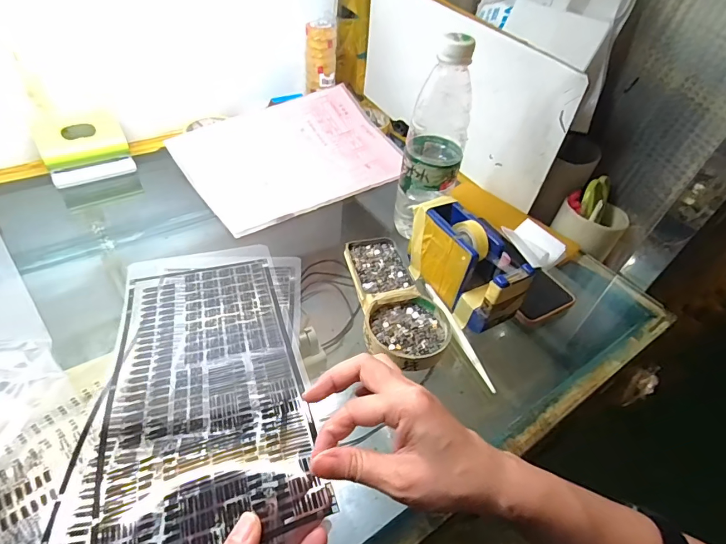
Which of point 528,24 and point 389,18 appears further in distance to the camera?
point 389,18

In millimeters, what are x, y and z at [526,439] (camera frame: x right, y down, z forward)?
(140, 143, 351)

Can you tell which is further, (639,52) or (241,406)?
(639,52)

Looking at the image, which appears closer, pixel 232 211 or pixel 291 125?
pixel 232 211

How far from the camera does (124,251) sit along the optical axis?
0.737m

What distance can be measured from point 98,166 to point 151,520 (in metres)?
0.491

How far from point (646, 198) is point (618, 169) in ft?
0.186

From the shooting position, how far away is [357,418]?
0.856 ft

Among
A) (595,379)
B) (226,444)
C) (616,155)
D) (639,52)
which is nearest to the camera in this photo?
(226,444)

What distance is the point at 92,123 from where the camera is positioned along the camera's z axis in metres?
0.549

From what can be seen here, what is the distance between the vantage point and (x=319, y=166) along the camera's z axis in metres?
0.600

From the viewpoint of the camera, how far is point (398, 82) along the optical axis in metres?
0.713

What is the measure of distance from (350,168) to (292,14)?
266 mm

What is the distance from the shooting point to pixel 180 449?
274 mm

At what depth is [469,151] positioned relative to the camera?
0.619 m

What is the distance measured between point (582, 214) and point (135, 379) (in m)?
0.540

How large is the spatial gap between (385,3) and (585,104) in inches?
14.17

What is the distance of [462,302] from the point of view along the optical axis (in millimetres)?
420

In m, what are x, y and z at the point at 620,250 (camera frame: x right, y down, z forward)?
(0.359, -0.030, 0.573)

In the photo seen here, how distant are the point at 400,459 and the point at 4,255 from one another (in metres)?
0.469

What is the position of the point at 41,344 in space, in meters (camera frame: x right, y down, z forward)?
(-0.285, 0.064, 0.364)

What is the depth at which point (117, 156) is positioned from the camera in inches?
22.40

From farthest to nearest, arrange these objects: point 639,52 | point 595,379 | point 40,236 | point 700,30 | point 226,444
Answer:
point 40,236 > point 639,52 > point 700,30 > point 595,379 > point 226,444
